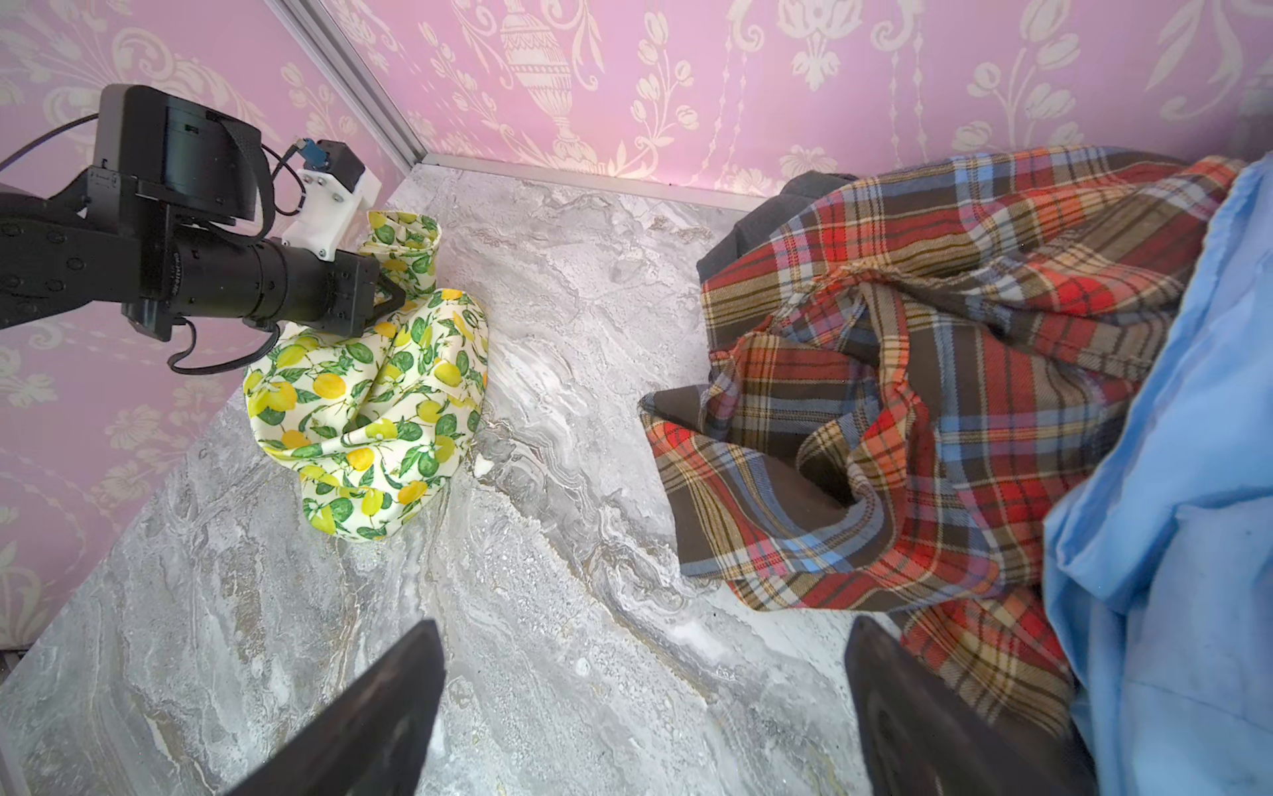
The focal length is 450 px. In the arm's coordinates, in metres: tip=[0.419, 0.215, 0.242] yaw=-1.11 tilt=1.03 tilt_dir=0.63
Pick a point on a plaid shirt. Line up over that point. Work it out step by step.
Plaid shirt: pixel (939, 330)
Going straight down, the gripper lands at: (729, 661)
Offset right in the image ≈ 0.123 m
Offset up in the image ≈ 0.123 m
Image right, in the arm's axes = (cos(yaw), sin(yaw)) = (cos(-1.11), sin(-1.11)) = (0.445, -0.896)
Image up, in the arm's axes = (-sin(yaw), cos(yaw)) = (0.896, 0.445)
Move = offset right × image right + offset up × image up = 0.123 × (0.445, -0.896) + 0.123 × (0.896, 0.445) = (0.165, -0.055) m
Target = tip + move = (0.419, 0.215) + (0.165, -0.055) = (0.584, 0.160) m
Length of the move = √(0.165² + (-0.055)²) = 0.174 m
Lined up already (within 0.02 m)? 0.174 ≥ 0.02, so no
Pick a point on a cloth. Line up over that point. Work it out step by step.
Cloth: pixel (382, 418)
Going straight down, the gripper lands at: (729, 661)
Offset right in the image ≈ -0.250 m
Offset up in the image ≈ 0.158 m
Image right, in the arm's axes = (cos(yaw), sin(yaw)) = (cos(-1.11), sin(-1.11)) = (0.445, -0.896)
Image up, in the arm's axes = (-sin(yaw), cos(yaw)) = (0.896, 0.445)
Move = offset right × image right + offset up × image up = -0.250 × (0.445, -0.896) + 0.158 × (0.896, 0.445) = (0.030, 0.294) m
Target = tip + move = (0.419, 0.215) + (0.030, 0.294) = (0.449, 0.509) m
Length of the move = √(0.030² + 0.294²) = 0.296 m
Lined up already (within 0.02 m)? 0.296 ≥ 0.02, so no
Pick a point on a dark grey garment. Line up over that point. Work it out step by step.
Dark grey garment: pixel (753, 225)
Going straight down, the gripper lands at: (729, 661)
Offset right in the image ≈ 0.052 m
Offset up in the image ≈ 0.232 m
Image right, in the arm's axes = (cos(yaw), sin(yaw)) = (cos(-1.11), sin(-1.11)) = (0.445, -0.896)
Image up, in the arm's axes = (-sin(yaw), cos(yaw)) = (0.896, 0.445)
Move = offset right × image right + offset up × image up = 0.052 × (0.445, -0.896) + 0.232 × (0.896, 0.445) = (0.231, 0.057) m
Target = tip + move = (0.419, 0.215) + (0.231, 0.057) = (0.650, 0.272) m
Length of the move = √(0.231² + 0.057²) = 0.238 m
Lined up already (within 0.02 m)? 0.238 ≥ 0.02, so no
